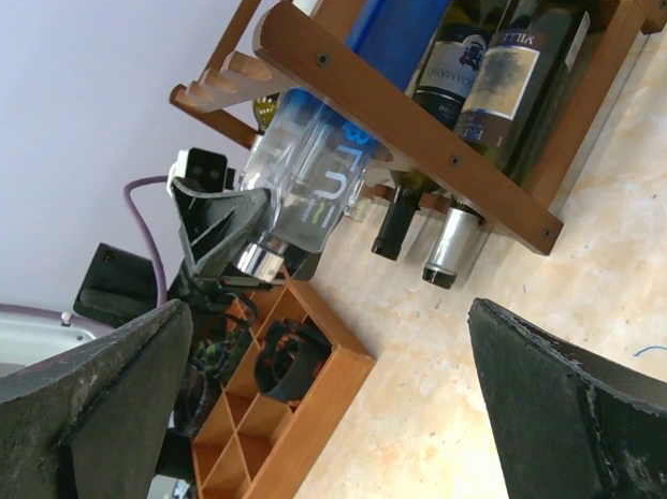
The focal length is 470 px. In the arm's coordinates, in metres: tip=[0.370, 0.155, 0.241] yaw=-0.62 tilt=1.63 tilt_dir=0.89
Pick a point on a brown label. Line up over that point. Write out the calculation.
Brown label: at (511, 56)
Spot straight below the gripper: (640, 471)
Error right in the picture ≈ 0.066 m (measured in the arm's xy plane; from this camera angle, the point appears left of the landing spot)
Error up in the picture ≈ 0.285 m
Picture right, in the arm's axes = (cos(yaw), sin(yaw)) = (cos(-0.62), sin(-0.62)) = (0.814, -0.581)
Picture up, in the arm's axes = (-sin(yaw), cos(yaw)) = (0.581, 0.814)
Move = error right × picture right + error up × picture up = 0.066 × (0.814, -0.581) + 0.285 × (0.581, 0.814) = (0.219, 0.194) m
New position = tip + move = (0.370, 0.155) + (0.219, 0.194) = (0.589, 0.349) m
Length of the move = √(0.219² + 0.194²) = 0.293 m
Already lined up (within 0.02 m)? 0.293 ≥ 0.02, so no
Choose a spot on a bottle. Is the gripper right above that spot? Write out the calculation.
Bottle: at (445, 79)
Spot straight below the gripper: (640, 471)
Error right in the picture ≈ 0.003 m
Error up in the picture ≈ 0.345 m
Picture right, in the arm's axes = (cos(yaw), sin(yaw)) = (cos(-0.62), sin(-0.62)) = (0.814, -0.581)
Picture up, in the arm's axes = (-sin(yaw), cos(yaw)) = (0.581, 0.814)
Move = error right × picture right + error up × picture up = 0.003 × (0.814, -0.581) + 0.345 × (0.581, 0.814) = (0.203, 0.279) m
New position = tip + move = (0.370, 0.155) + (0.203, 0.279) = (0.573, 0.434) m
Length of the move = √(0.203² + 0.279²) = 0.345 m
Lined up (within 0.02 m)? 0.345 ≥ 0.02, so no
